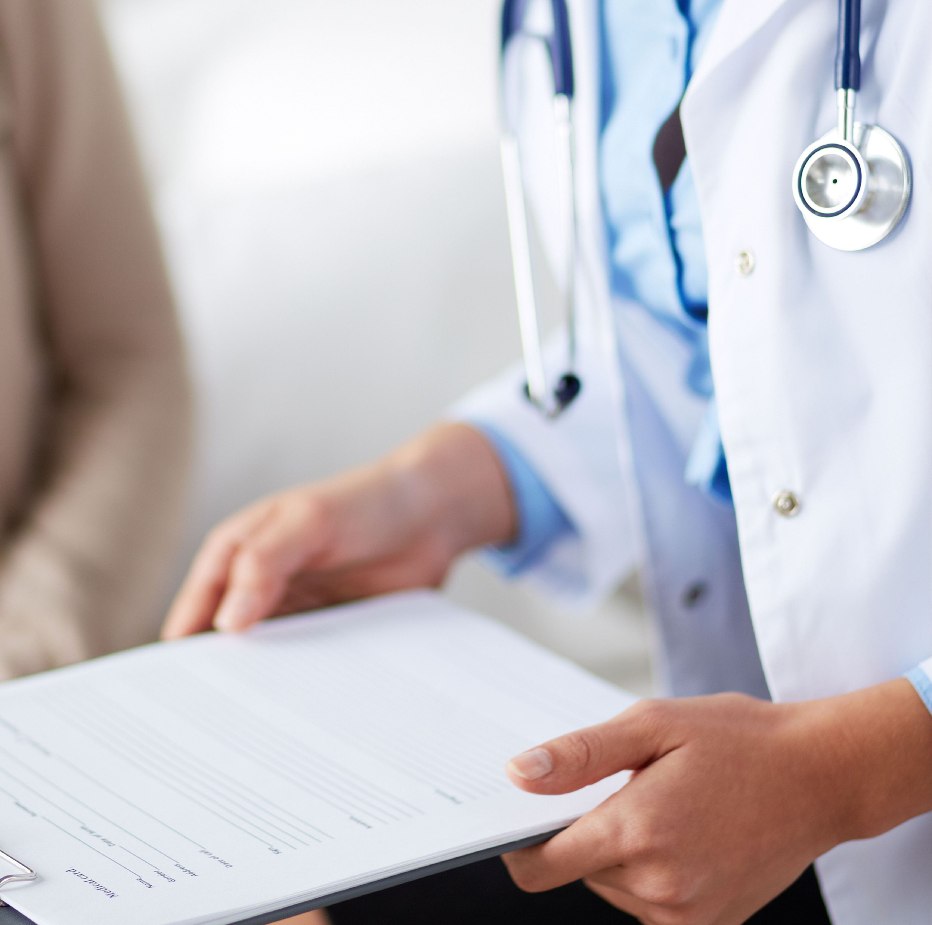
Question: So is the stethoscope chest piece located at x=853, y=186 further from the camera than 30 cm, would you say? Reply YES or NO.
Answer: YES.

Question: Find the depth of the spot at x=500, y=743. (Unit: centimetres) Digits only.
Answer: 54.6

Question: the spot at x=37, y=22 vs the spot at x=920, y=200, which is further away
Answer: spot at x=37, y=22

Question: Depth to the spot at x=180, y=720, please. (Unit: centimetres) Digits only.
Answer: 55.6

